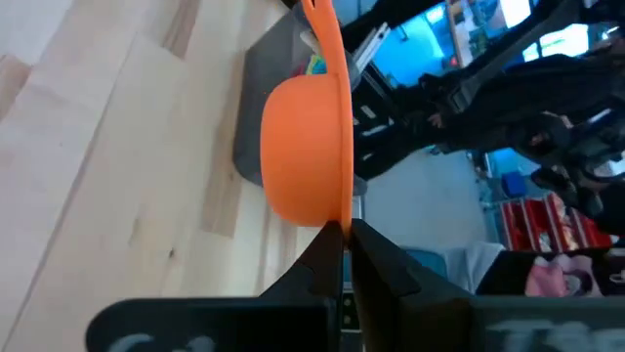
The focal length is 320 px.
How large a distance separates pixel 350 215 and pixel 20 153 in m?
0.209

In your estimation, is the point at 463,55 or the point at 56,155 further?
the point at 463,55

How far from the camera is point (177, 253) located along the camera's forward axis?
249mm

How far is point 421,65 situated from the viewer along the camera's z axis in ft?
11.305

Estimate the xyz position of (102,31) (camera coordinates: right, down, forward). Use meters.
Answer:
(-0.167, -0.115, 0.245)

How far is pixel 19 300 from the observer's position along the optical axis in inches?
6.78

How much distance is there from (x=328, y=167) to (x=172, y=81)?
24.5 cm

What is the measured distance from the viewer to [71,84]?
0.219 metres

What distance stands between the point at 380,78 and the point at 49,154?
592 mm

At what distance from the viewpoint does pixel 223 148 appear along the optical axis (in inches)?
12.33

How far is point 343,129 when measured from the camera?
0.096 metres

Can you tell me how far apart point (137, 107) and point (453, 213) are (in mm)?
3707

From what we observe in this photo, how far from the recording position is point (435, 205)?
3089 mm

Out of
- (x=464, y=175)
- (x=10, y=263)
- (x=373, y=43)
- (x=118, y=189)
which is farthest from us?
(x=464, y=175)

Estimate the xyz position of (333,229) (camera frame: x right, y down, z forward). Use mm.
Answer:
(5, 15, 96)

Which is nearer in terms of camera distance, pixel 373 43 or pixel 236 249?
pixel 236 249

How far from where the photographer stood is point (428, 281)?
6.4 cm
